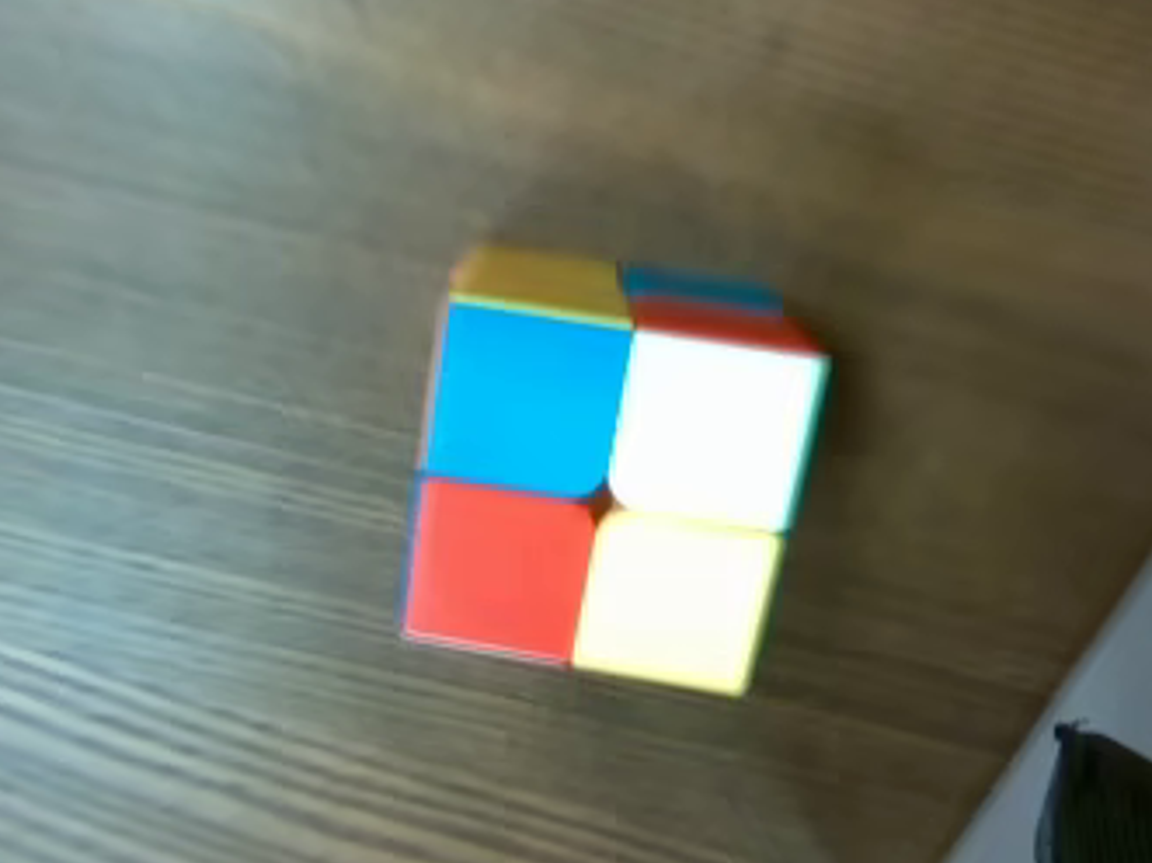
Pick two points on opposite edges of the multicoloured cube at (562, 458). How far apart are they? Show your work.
Physical size ≈ 5.0 cm
Edge pixels: (424, 435), (795, 498)
Apparent size = sqrt((795 - 424)^2 + (498 - 435)^2) = 376 px
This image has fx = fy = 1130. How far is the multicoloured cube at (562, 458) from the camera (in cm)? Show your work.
Depth = focal length * physical size / apparent size = 1130 * 5.0 / 376 = 15.0 cm
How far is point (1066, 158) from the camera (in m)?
0.182
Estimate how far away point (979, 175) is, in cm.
18.4
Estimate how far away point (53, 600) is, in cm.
21.9
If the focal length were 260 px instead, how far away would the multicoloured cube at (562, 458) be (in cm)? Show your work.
Depth = focal length * physical size / apparent size = 260 * 5.0 / 376 = 3.5 cm
